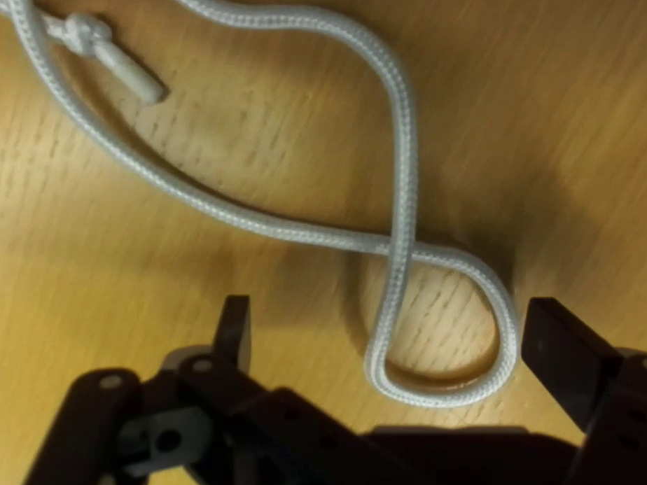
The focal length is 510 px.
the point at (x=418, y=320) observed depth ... 17.6 centimeters.
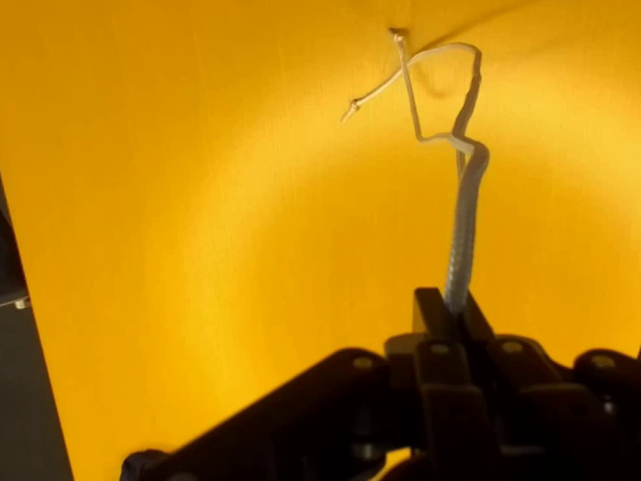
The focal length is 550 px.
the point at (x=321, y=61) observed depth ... 63.5 centimeters.
